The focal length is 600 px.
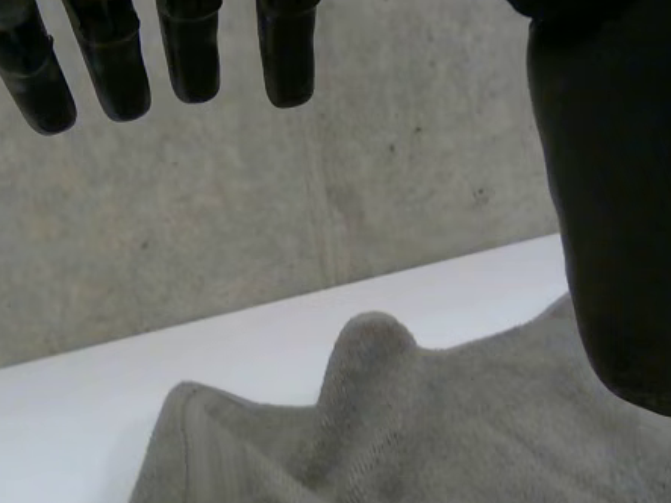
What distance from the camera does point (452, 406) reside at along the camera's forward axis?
393 mm

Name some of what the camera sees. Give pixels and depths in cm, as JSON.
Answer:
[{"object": "concrete wall", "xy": [196, 237], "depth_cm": 67.8}]

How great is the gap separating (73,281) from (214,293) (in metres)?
0.158

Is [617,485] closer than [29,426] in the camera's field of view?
Yes

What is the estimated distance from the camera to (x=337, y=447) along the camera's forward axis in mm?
350

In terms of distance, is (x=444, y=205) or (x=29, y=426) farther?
(x=444, y=205)

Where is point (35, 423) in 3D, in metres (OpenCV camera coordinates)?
(-0.246, 0.141, 0.465)

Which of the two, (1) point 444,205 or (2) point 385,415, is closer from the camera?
(2) point 385,415

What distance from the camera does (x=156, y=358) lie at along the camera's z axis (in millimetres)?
581

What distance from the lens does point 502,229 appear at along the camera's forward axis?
2.623 ft

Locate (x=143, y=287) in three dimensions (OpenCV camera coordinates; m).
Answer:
(-0.221, 0.041, 0.670)

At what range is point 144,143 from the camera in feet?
2.109

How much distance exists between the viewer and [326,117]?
0.700 metres

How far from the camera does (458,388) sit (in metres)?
0.415

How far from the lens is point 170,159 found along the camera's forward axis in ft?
2.147

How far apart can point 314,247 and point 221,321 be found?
0.144 metres

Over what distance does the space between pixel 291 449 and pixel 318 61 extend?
46.5cm

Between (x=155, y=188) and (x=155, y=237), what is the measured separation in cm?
5.4
